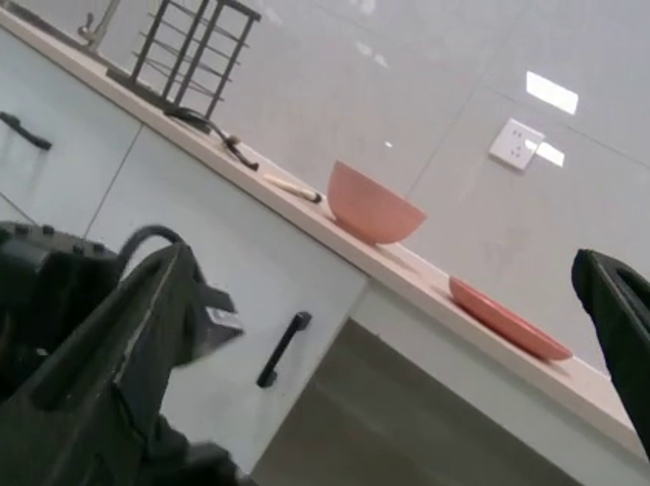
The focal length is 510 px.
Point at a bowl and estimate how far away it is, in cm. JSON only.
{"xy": [375, 205], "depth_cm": 63.2}
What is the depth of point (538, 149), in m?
1.053
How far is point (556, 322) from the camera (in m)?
1.034
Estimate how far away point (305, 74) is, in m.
1.248
